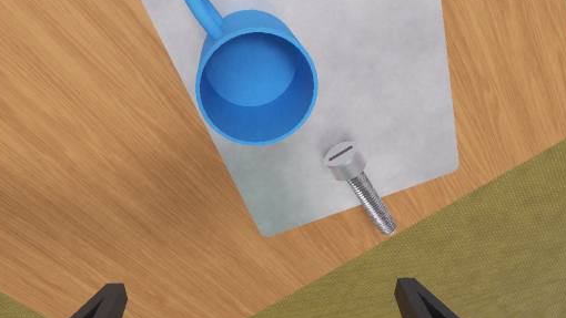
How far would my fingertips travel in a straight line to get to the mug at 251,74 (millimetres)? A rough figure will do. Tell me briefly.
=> The fingertips are 258 mm from the mug at 251,74.
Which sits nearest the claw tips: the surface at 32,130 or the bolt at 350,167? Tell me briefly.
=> Looks like the bolt at 350,167.
